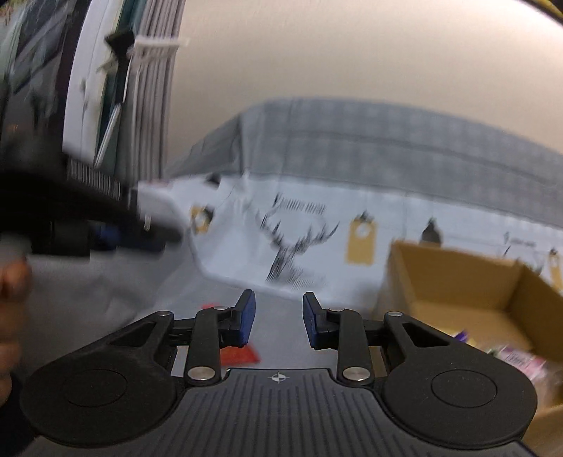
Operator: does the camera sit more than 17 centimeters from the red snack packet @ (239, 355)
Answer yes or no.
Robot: Yes
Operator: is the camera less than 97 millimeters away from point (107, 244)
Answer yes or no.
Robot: No
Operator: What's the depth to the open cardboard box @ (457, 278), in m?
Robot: 0.374 meters
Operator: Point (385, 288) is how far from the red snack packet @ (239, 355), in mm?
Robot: 223 millimeters
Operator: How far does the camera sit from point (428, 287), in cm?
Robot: 39.6 centimeters
